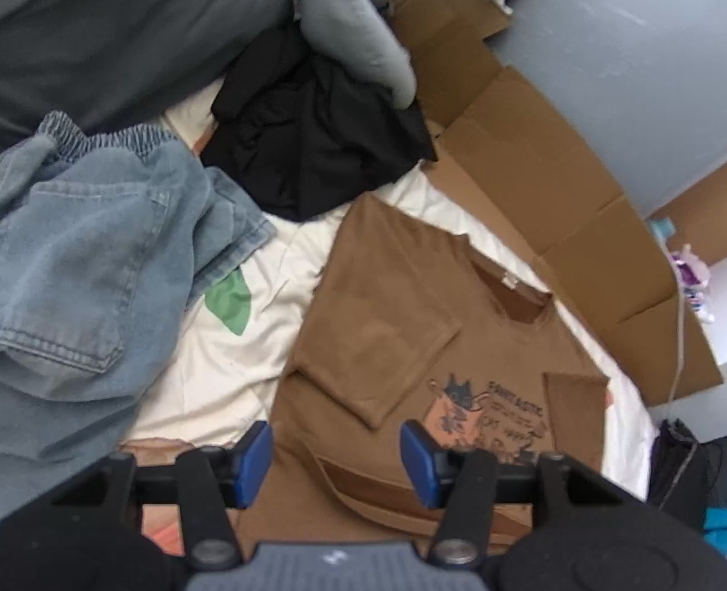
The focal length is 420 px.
Prompt: Judge whether the spot at pixel (110, 394) lies more than 50 cm away from the camera. (Y/N)
Response: N

Prompt: what depth is the spot at pixel (459, 78) at
Answer in cm. Round it.
Response: 68 cm

Prompt: Checking: how far is the spot at pixel (575, 332) from the spot at pixel (110, 394) (cm)? Round it.
Response: 74 cm

